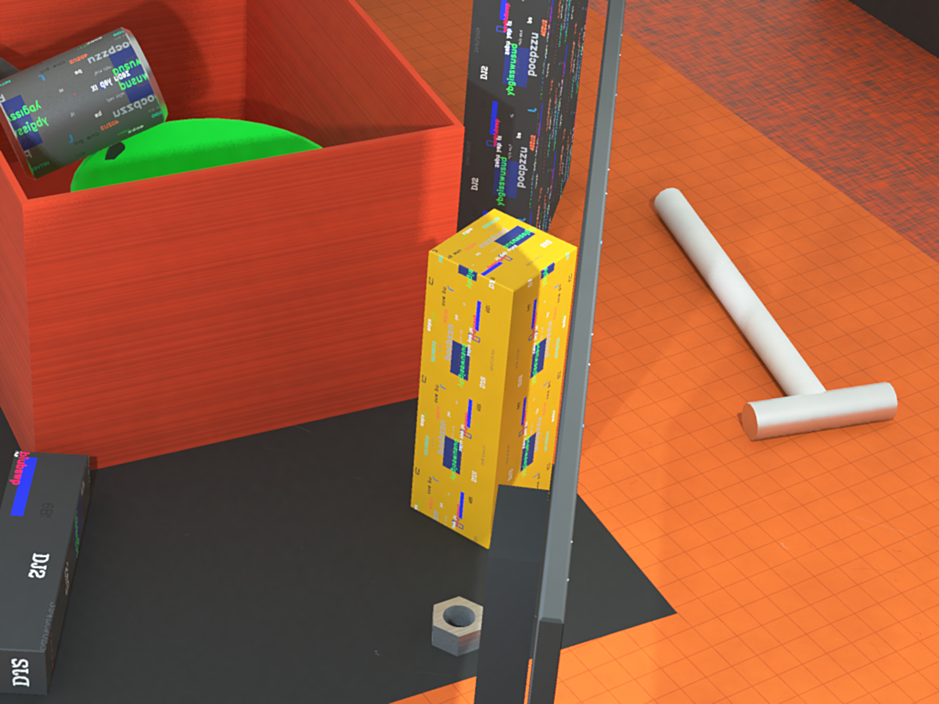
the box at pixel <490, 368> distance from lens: 1.43 meters.
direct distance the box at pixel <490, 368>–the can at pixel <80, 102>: 0.38 meters.
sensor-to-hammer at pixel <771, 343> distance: 1.69 meters.
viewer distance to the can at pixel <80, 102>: 1.61 meters.
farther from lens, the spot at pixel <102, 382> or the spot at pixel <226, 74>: The spot at pixel <226, 74>.
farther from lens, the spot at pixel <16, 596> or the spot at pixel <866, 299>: The spot at pixel <866, 299>.
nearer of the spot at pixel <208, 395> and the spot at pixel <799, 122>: The spot at pixel <208, 395>.
